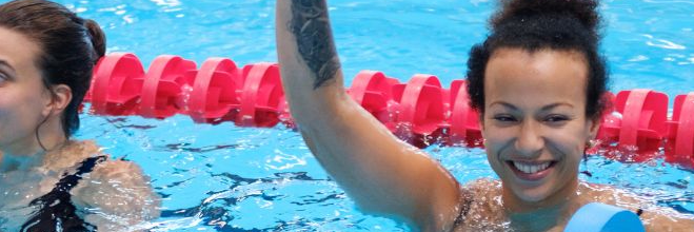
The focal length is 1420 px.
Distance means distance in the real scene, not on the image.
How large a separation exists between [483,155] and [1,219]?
84.7 inches

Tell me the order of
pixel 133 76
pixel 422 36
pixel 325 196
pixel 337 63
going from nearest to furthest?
pixel 337 63 < pixel 325 196 < pixel 133 76 < pixel 422 36

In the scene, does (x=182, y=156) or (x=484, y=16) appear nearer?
(x=182, y=156)

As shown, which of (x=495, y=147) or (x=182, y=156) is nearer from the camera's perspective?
(x=495, y=147)

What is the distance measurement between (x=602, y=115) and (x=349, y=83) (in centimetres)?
322

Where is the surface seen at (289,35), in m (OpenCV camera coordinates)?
(-0.14, -0.19, 3.42)

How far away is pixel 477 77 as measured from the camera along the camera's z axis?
147 inches

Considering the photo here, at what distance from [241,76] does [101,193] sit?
193 centimetres

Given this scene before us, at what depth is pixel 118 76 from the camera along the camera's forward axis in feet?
20.5

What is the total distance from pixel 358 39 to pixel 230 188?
7.87 ft

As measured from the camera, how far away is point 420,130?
589cm

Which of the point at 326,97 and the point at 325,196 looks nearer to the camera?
the point at 326,97

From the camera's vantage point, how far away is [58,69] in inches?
176

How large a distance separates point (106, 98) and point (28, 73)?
1821 millimetres

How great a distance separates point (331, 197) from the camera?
5.10 meters

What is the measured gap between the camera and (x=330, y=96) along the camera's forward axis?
11.5ft

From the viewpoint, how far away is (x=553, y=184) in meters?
3.60

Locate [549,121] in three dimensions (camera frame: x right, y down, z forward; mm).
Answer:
(496, 14, 3497)

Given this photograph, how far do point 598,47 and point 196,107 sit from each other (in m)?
2.66

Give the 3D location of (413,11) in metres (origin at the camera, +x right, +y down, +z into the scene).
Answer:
(0.37, -0.59, 7.94)

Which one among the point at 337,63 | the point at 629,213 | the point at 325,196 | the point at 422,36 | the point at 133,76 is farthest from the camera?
the point at 422,36

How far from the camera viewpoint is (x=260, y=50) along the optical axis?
745 centimetres

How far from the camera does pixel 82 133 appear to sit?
5904 millimetres
